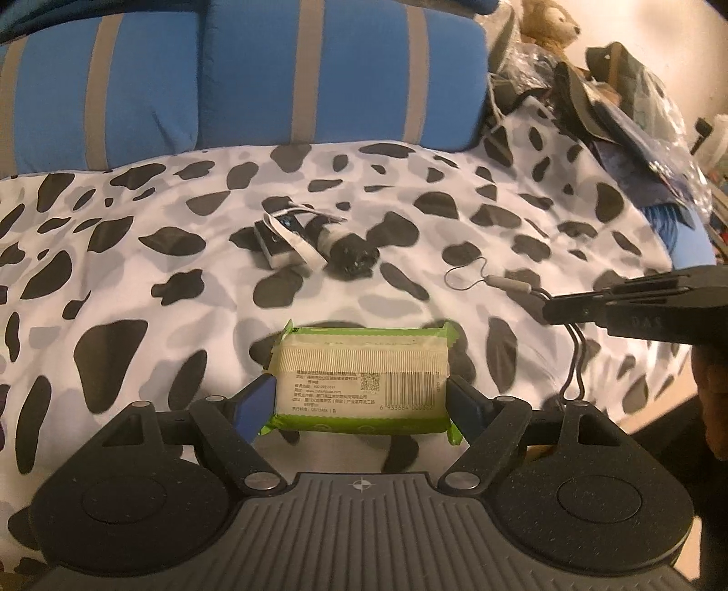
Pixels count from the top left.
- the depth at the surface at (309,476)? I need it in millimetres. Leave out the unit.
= 63
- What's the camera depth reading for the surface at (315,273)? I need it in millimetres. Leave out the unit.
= 354
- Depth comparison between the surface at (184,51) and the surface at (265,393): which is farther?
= surface at (184,51)
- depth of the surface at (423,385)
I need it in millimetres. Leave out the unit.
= 139
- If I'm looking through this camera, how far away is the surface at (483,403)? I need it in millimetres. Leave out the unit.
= 105
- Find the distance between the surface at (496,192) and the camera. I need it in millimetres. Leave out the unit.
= 550
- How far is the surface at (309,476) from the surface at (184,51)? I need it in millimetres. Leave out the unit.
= 664
